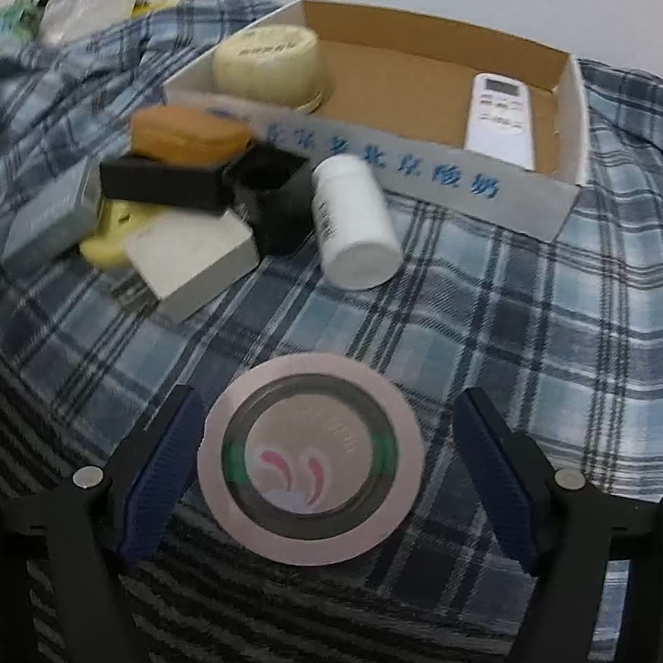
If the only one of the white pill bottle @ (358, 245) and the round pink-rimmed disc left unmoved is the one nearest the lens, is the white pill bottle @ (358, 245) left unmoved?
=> no
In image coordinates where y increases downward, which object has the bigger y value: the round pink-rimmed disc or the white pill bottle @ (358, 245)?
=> the round pink-rimmed disc
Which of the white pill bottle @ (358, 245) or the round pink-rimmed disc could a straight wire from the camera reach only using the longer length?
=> the white pill bottle
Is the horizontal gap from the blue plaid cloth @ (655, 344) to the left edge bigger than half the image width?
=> yes
